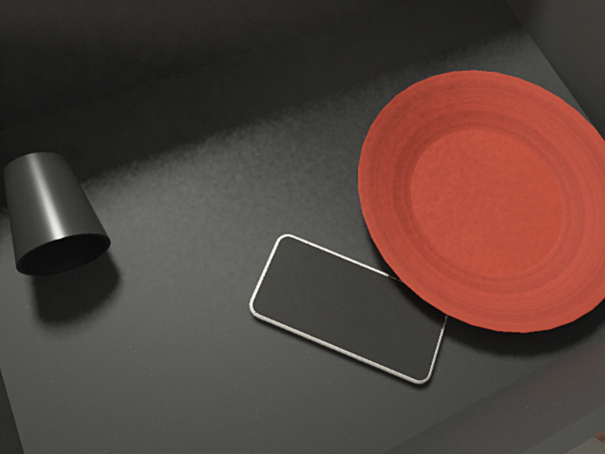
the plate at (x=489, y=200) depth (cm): 47
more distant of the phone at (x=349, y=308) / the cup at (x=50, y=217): phone
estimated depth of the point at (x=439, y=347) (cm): 42
